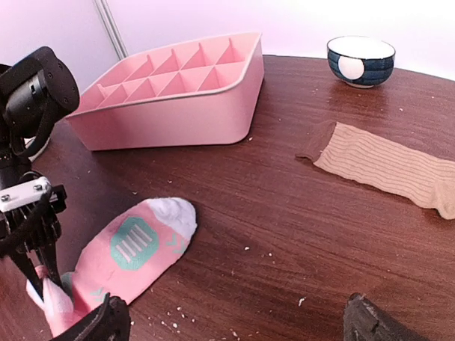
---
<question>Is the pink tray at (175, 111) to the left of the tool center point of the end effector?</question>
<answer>Yes</answer>
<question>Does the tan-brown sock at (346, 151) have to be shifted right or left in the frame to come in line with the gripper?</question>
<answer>left</answer>
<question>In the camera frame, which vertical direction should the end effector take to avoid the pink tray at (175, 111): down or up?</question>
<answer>down</answer>
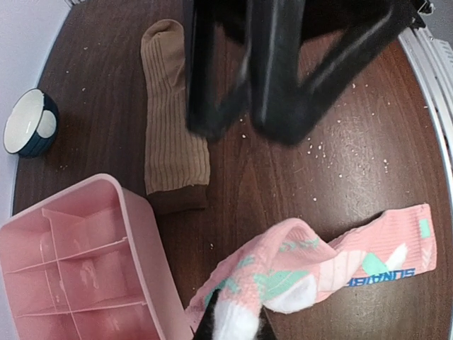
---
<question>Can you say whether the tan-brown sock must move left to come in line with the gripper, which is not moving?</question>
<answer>No</answer>
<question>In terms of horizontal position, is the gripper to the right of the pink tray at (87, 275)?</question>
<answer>Yes</answer>
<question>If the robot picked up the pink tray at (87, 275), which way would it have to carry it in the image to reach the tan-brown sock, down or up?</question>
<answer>up</answer>
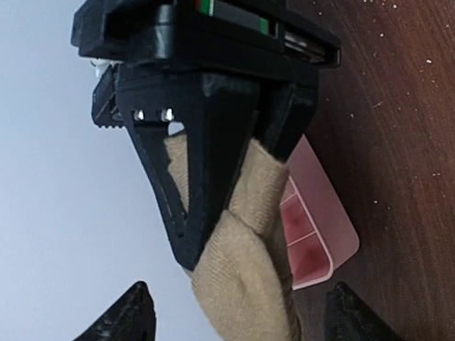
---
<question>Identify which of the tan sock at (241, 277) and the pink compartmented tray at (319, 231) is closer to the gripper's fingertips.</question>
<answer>tan sock</answer>
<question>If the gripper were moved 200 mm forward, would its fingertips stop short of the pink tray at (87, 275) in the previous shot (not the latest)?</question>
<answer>No</answer>
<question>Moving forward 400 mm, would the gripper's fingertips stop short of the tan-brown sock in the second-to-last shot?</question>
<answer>No</answer>
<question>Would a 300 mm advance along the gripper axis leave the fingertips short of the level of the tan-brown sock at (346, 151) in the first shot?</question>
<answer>No</answer>
